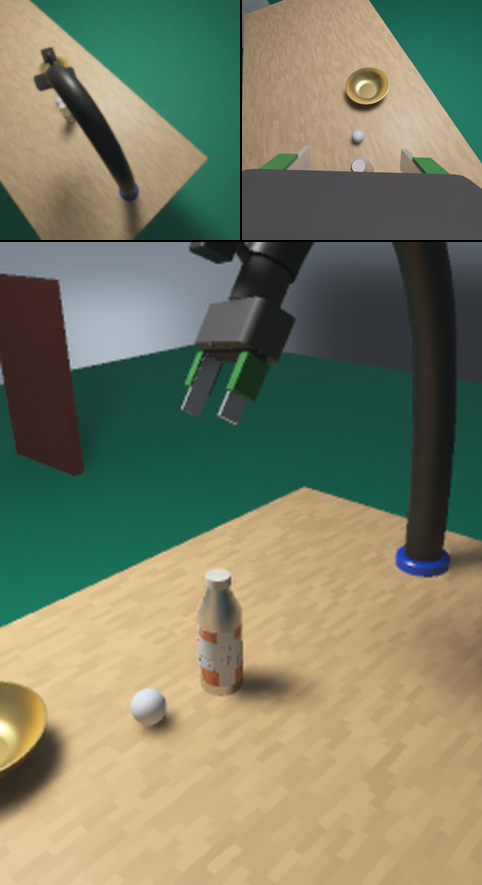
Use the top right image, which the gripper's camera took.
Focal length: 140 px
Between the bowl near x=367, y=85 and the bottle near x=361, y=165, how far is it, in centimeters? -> 36.1 cm
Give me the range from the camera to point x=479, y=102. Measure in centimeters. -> 123.9 cm
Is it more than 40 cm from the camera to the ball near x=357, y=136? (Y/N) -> Y
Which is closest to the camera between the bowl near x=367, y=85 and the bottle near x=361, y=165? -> the bottle
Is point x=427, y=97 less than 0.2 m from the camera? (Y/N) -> N
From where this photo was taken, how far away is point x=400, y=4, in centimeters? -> 185.0 cm
